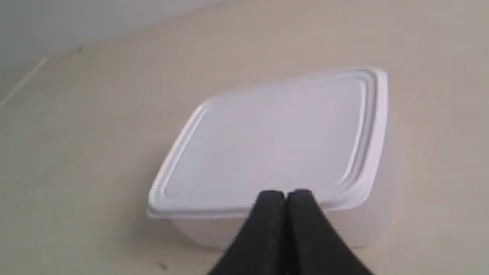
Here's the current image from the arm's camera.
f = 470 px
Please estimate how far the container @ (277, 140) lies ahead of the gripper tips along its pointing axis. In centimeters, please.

21.5 centimeters

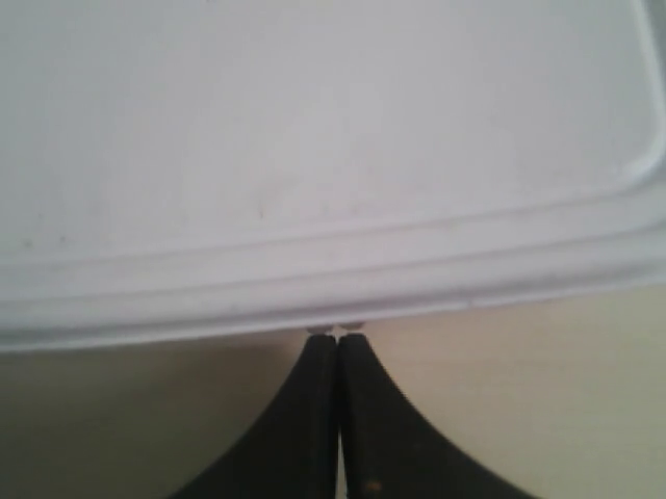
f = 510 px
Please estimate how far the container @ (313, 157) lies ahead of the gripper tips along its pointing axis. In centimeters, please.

5.6 centimeters

